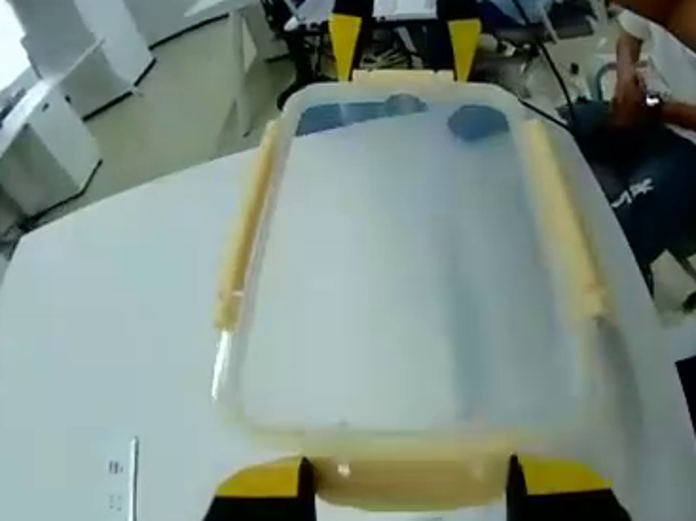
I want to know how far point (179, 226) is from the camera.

around 554 millimeters

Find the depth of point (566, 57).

around 1790 millimeters

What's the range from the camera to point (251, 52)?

around 2729 millimeters

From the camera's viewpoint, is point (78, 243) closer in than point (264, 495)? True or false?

false

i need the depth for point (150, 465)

around 356 millimeters

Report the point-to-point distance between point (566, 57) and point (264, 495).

around 2416 millimeters

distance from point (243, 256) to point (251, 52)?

around 3113 millimeters

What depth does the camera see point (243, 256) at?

around 160 millimeters

